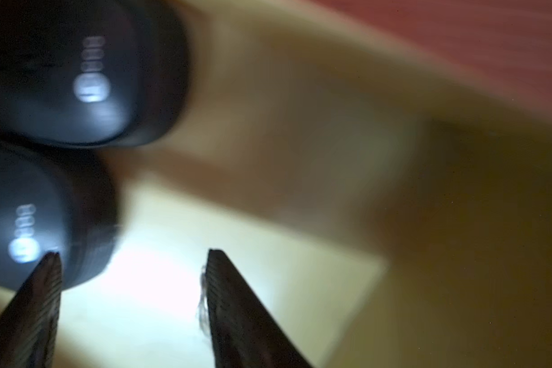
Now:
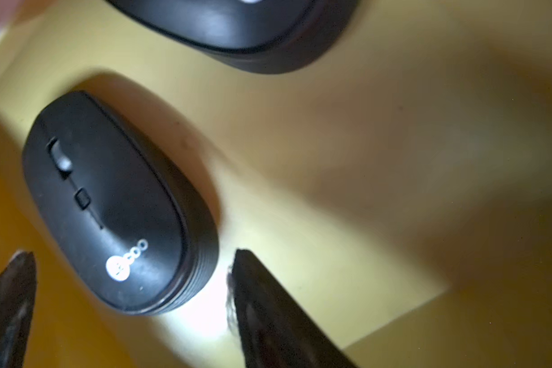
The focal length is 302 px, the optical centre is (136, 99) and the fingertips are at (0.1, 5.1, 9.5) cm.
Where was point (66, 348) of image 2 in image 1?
out of view
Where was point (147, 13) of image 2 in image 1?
[25, 128]
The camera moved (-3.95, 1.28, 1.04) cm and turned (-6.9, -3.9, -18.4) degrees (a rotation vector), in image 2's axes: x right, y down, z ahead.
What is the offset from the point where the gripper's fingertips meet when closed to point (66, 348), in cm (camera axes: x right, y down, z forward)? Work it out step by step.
Match in image 1: out of view, so can't triangulate
Depth by eye ≈ 14.1 cm
Right of the camera ≈ -3.3 cm
Down from the camera ≈ 10.9 cm
From the fingertips = (right, down, depth) - fingertips = (-3.3, 10.9, 14.1) - (0.1, 5.1, 9.5) = (-3.4, 5.8, 4.6) cm
Between the fingers? no
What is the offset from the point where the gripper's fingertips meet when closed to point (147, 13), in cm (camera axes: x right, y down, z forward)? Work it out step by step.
Match in image 1: (25, 128)
Lens distortion: small
With the camera's turn undone = (25, 128) rotated by (6.9, 3.9, 18.4) degrees = (50, 59)
Parallax in x = 50 - 147 = -97 px
Pixels from centre = 50 - 136 = -86 px
Depth = (focal length × move right - pixels from centre × move ahead) / parallax = (302 × (-3.95) - (-86) × 1.04) / (-97) = (-1192.9 - (-89.44)) / (-97) = -1103.46 / (-97) = 11.4 cm
Right of the camera ≈ 0.4 cm
Down from the camera ≈ -3.0 cm
From the fingertips = (right, down, depth) - fingertips = (0.4, -3.0, 11.4) - (0.1, 5.1, 9.5) = (0.3, -8.1, 1.9) cm
Between the fingers? no
